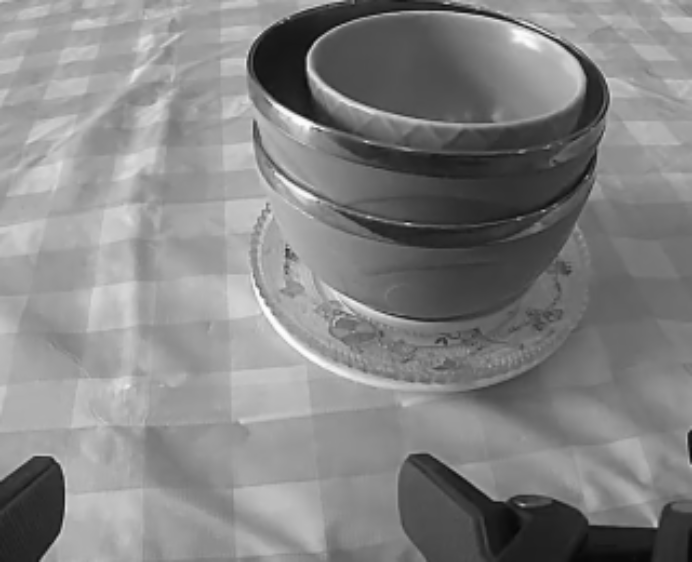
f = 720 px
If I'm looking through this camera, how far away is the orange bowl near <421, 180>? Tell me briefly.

About 21.5 cm.

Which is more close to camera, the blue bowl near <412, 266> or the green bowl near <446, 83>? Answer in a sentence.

That would be the blue bowl.

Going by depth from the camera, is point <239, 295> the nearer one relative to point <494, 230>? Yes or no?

No

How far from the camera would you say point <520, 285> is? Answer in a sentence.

It's about 25.9 cm away.

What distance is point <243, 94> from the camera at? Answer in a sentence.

The depth is 46.0 cm.

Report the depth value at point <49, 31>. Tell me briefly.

55.5 cm or so.

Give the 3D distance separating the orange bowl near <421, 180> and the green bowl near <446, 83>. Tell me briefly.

Looks like 8.6 cm.

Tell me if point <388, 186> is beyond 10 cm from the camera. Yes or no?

Yes

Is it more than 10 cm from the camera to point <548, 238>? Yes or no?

Yes

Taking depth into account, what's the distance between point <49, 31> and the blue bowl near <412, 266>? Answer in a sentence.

I'd say 46.9 cm.

